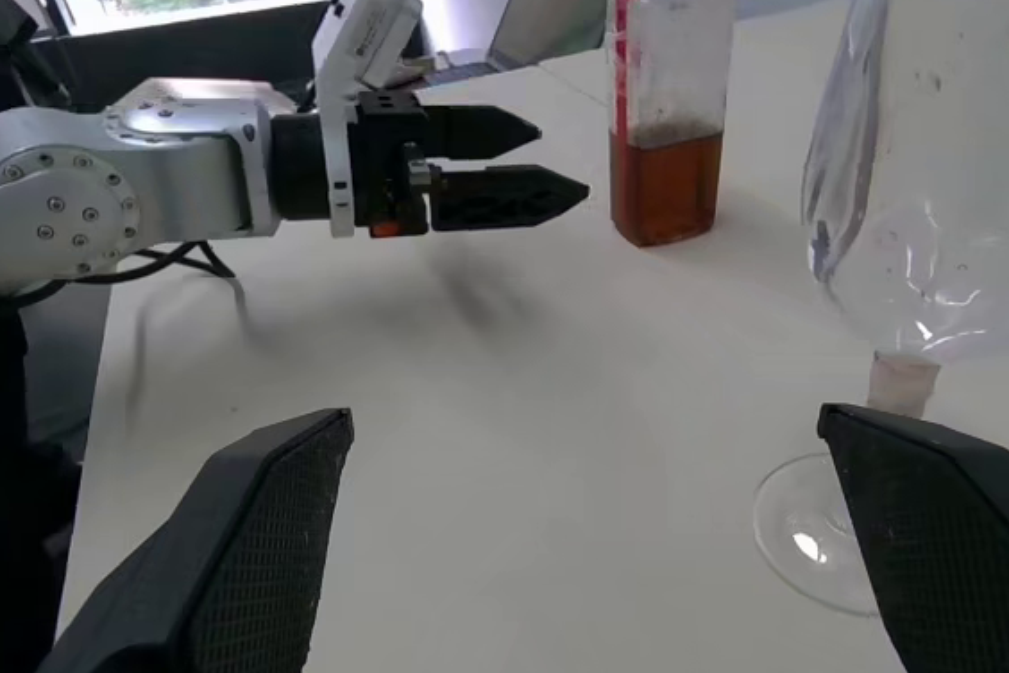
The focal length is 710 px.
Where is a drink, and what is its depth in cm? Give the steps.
Position in the image: (662, 192)
Opposite edges: (612, 190), (716, 190)
Size in the image = 716 - 612 = 104 px
Physical size ≈ 5.9 cm
Distance from the camera = focal length × physical size / size in the image = 710 × 5.9 / 104 = 40.3 cm
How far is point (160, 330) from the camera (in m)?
0.377
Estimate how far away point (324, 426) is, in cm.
9.3
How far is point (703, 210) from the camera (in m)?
0.398
